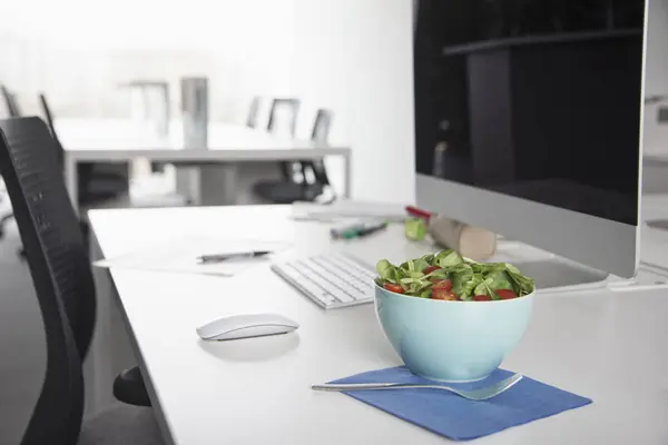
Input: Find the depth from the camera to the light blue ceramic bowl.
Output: In this image, the depth of the light blue ceramic bowl is roughly 1.13 m.
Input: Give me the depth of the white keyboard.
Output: The scene depth at the white keyboard is 1.52 m.
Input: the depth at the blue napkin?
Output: The camera sees the blue napkin at a depth of 1.10 m.
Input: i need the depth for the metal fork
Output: The camera is separated from the metal fork by 1.14 m.
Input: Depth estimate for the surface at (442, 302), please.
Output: As far as I can tell, the surface at (442, 302) is 1.13 m from the camera.
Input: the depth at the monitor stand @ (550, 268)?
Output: The camera sees the monitor stand @ (550, 268) at a depth of 1.63 m.
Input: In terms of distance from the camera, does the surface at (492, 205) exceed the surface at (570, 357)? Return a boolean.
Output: True
